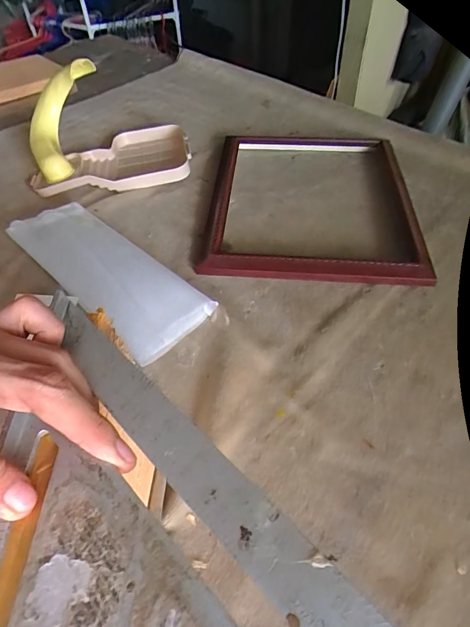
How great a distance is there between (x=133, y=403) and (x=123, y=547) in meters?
0.060

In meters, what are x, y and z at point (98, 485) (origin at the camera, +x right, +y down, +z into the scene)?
(-0.057, 0.072, 0.164)

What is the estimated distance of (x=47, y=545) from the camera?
0.152 m

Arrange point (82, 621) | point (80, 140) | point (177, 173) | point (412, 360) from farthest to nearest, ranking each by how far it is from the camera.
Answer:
point (80, 140)
point (177, 173)
point (412, 360)
point (82, 621)

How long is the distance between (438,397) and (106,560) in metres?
0.305

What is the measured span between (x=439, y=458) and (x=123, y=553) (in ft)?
0.867

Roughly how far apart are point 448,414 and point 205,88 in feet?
2.279

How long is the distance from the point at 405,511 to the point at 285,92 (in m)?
0.700

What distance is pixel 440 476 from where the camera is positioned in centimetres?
30.2

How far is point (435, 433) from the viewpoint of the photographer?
323 millimetres

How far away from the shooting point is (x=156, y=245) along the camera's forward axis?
18.84 inches

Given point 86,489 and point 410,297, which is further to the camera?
point 410,297

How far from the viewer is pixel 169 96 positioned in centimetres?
74.9

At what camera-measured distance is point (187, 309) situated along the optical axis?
15.08 inches

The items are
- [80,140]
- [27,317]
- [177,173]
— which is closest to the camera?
[27,317]

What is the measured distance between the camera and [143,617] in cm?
13.5

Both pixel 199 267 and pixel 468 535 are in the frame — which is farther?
pixel 199 267

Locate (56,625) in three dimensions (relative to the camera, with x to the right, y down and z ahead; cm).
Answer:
(-6.2, 10.9, 13.6)

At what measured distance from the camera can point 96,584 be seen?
0.466 feet

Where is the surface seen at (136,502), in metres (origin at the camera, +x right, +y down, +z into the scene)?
(-0.040, 0.077, 0.158)

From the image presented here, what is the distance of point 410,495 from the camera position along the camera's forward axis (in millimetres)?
295

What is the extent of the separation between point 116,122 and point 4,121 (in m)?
0.217

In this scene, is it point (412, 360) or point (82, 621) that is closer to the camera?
point (82, 621)
